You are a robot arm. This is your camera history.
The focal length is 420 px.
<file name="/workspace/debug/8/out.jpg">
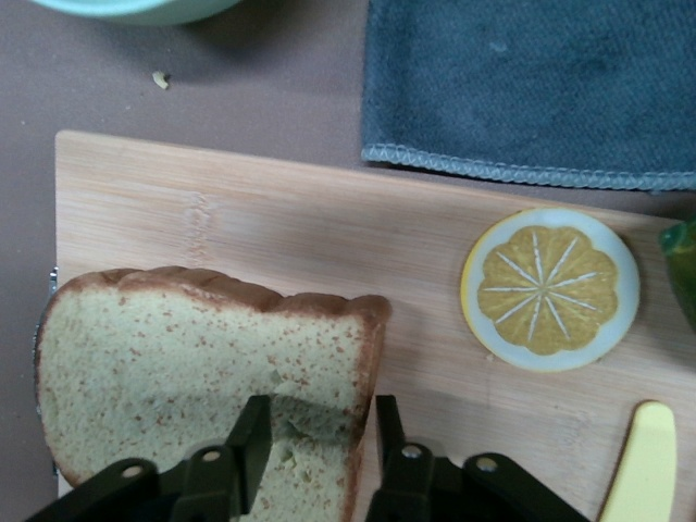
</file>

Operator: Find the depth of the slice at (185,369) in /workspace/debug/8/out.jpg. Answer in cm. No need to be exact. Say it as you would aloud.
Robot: Sixteen centimetres
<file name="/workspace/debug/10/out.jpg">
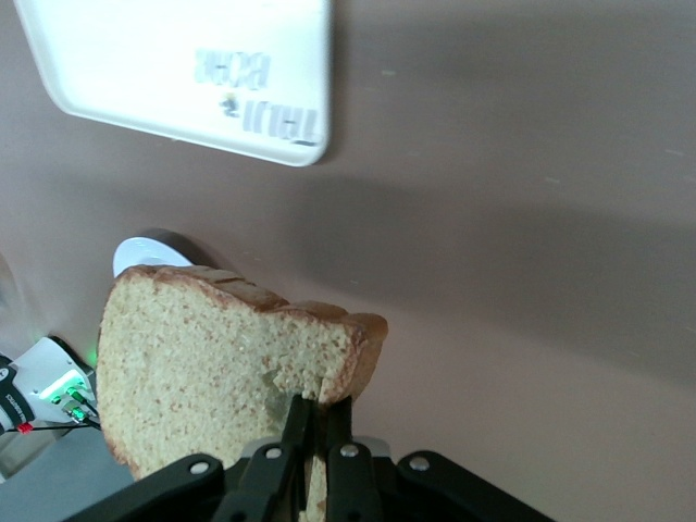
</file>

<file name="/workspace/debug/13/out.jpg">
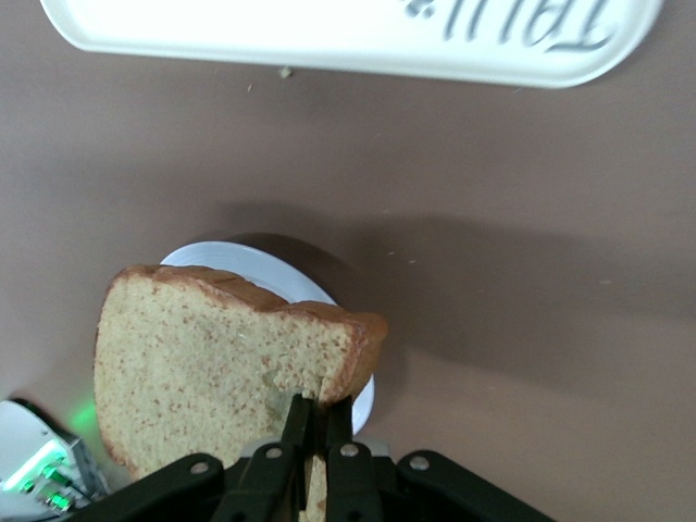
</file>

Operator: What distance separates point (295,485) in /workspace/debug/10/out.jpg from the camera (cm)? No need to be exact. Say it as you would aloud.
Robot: Twelve centimetres
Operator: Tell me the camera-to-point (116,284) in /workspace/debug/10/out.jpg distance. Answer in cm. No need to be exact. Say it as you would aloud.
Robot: Twenty centimetres
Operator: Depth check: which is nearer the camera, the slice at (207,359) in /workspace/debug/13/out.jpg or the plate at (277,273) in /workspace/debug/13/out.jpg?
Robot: The slice
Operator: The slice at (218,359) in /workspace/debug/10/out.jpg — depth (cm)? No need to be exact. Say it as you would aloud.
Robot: Seventeen centimetres
